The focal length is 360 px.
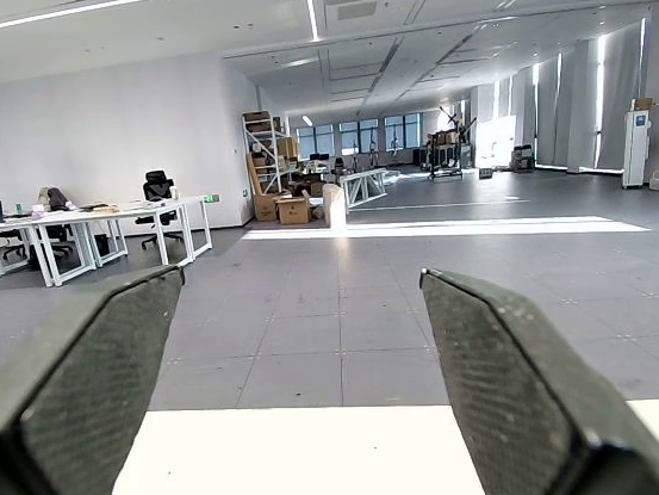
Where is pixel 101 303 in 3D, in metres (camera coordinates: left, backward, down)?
(0.043, -0.065, 0.011)

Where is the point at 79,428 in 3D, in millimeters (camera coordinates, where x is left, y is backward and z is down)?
(42, -58, 31)

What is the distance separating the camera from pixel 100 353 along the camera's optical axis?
0.063 meters

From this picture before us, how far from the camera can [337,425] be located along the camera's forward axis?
45.6 cm

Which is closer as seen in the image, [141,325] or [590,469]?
[590,469]

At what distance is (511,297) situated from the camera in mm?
72

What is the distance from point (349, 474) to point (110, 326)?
1.320 feet

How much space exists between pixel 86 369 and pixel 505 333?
7.3 centimetres

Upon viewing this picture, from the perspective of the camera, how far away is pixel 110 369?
65 mm

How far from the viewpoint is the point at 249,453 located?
0.421 m

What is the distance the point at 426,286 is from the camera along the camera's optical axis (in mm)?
102

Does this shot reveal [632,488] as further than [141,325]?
No

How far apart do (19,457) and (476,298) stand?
0.264ft

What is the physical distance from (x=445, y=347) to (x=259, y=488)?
0.386 meters

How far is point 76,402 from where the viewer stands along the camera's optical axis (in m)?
0.057

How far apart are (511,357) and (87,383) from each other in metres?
0.073

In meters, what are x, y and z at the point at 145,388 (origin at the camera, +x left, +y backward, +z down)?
(0.043, -0.082, 0.033)

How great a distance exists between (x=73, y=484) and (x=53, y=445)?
1.0 cm

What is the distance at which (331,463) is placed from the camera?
1.317 ft

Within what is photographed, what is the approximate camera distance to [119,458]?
7.2 cm
